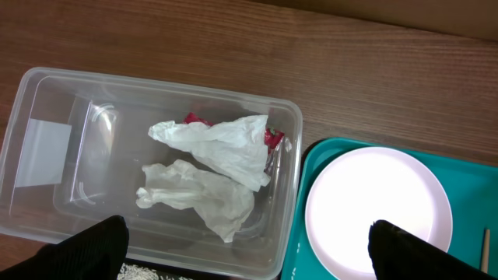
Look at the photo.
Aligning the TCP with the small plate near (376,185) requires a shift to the right.
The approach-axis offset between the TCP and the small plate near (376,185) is 0.21 metres.
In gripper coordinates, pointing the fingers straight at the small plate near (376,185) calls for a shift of 0.17 metres to the right and 0.13 metres down.
